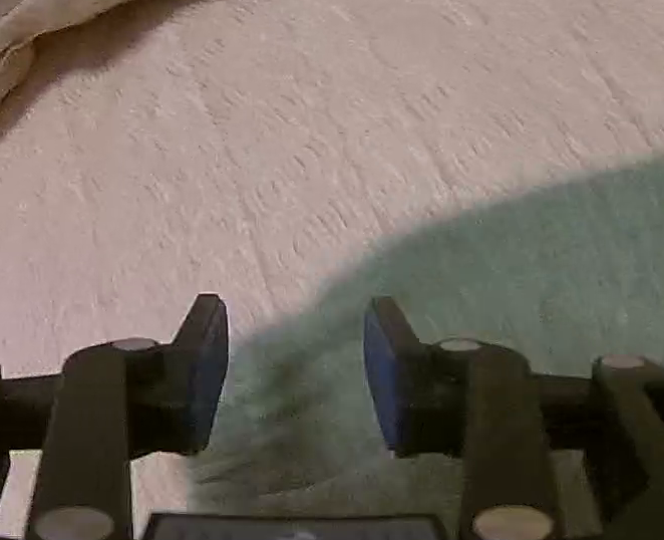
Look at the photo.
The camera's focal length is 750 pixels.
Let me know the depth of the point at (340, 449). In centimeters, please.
I'd estimate 23.0 cm.
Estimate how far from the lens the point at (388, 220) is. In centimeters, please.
25.7 cm.
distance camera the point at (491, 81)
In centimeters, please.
Somewhere near 25.6 cm.
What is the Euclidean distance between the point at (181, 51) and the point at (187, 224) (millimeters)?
Somewhere around 80 mm.
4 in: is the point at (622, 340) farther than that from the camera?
Yes
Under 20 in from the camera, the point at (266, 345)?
Yes
